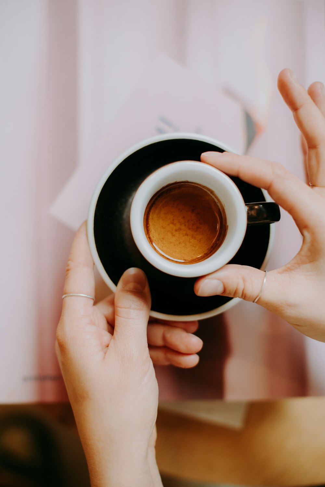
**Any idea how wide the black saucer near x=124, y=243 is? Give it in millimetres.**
I'd estimate 110 mm.

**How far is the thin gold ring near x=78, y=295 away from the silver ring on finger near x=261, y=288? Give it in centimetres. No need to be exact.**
About 11 cm.

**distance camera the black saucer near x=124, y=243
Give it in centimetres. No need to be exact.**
It's about 25 cm away.

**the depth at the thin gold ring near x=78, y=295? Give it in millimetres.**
Roughly 233 mm.

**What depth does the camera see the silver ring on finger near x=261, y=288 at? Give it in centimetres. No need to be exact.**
Approximately 21 cm.

